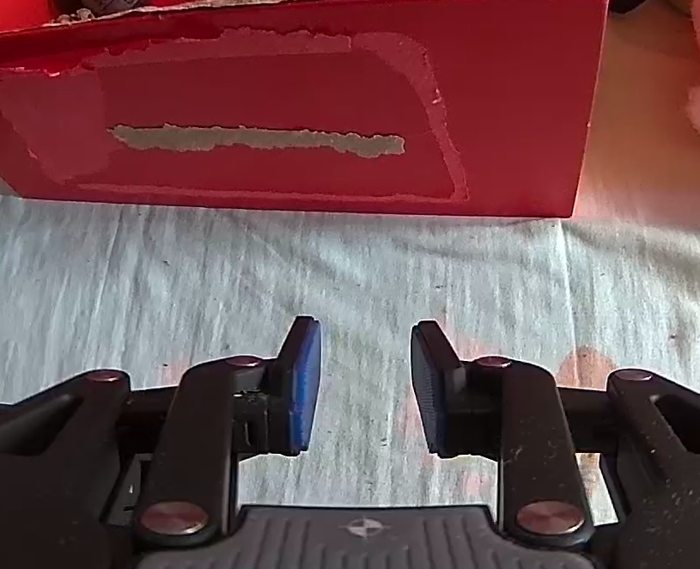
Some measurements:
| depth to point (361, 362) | 25.6 centimeters. |
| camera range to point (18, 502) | 5.9 centimeters. |
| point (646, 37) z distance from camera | 28.3 centimeters. |
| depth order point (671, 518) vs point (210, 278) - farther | Point (210, 278). |
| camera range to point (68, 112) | 23.3 centimeters. |
